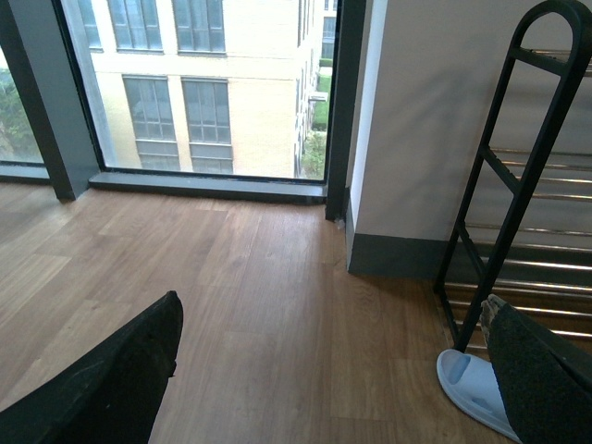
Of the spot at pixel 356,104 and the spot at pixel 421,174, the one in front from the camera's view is the spot at pixel 421,174.
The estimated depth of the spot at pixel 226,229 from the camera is 101 cm.
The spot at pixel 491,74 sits 58 cm from the camera.
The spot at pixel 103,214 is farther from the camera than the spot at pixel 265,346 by 39 cm.
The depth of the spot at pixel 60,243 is 95 cm.
